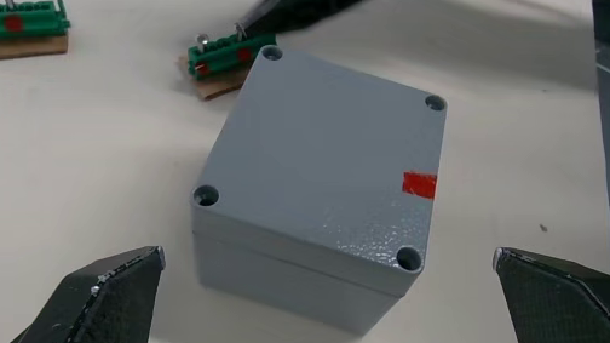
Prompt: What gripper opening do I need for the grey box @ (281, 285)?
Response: 7.2 centimetres

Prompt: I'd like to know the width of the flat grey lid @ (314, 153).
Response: 7.1 centimetres

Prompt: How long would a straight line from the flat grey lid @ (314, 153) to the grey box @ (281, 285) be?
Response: 4.7 centimetres

